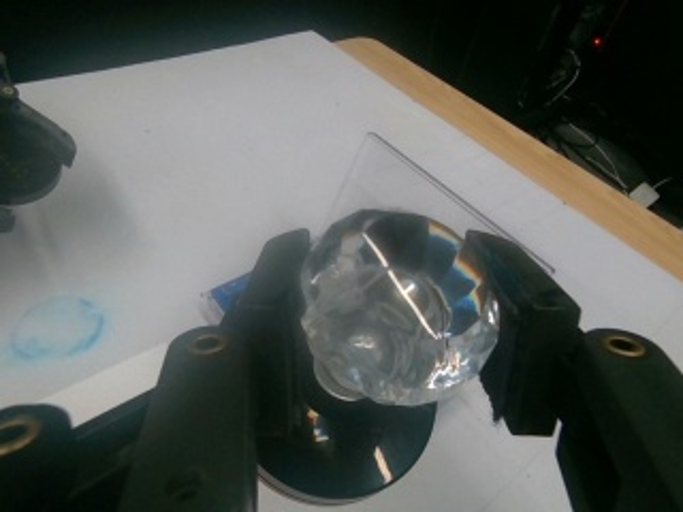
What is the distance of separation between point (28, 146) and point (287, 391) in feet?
0.970

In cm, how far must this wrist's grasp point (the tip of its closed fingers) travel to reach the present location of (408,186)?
16.8

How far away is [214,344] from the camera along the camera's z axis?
0.237 ft

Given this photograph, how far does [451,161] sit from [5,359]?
0.370 metres

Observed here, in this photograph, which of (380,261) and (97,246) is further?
(97,246)

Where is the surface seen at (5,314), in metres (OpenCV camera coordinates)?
(-0.199, 0.035, 0.276)

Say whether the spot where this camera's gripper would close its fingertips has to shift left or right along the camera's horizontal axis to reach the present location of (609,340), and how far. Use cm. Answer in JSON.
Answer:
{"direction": "right", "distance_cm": 3.1}

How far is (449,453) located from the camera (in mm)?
246

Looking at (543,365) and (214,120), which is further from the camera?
(214,120)

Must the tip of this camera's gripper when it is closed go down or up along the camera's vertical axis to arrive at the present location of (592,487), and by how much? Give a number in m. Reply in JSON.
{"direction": "down", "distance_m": 0.026}

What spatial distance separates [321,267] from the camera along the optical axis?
8.6 centimetres

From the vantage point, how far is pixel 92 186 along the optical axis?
35.9cm

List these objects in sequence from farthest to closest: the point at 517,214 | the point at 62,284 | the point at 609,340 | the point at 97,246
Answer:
1. the point at 517,214
2. the point at 97,246
3. the point at 62,284
4. the point at 609,340

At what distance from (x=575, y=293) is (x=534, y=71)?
1.473 m

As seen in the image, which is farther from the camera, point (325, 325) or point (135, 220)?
point (135, 220)

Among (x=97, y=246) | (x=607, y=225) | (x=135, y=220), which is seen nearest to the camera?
(x=97, y=246)

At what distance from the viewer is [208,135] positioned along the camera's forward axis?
42.1 centimetres

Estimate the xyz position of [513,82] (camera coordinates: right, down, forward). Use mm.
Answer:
(557, -564, 1489)

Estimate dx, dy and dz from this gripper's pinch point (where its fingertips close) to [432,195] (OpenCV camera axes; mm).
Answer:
(41, -41, 152)

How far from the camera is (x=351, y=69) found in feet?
1.779

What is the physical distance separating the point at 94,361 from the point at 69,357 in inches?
0.57

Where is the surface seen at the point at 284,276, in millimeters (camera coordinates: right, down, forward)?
(-10, 4, 87)

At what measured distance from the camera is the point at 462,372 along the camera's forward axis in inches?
3.13

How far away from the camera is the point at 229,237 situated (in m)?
0.338

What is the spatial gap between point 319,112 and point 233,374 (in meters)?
0.435

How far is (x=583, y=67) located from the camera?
5.619 feet

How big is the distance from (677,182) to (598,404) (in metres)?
1.859
